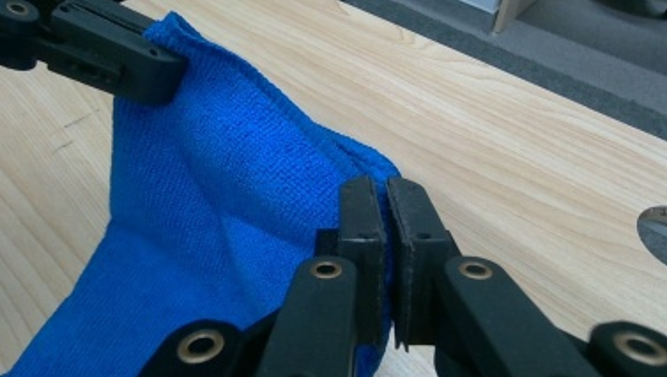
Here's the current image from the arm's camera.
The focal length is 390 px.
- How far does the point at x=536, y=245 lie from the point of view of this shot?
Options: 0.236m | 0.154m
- 0.236m
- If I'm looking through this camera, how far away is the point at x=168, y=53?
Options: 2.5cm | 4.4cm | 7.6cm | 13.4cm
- 13.4cm
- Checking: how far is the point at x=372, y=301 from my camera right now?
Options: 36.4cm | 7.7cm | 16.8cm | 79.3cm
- 7.7cm
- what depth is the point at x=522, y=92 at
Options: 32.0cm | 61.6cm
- 32.0cm
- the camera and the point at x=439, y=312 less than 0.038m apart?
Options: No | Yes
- No
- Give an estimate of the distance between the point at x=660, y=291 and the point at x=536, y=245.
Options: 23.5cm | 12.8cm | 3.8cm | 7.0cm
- 7.0cm
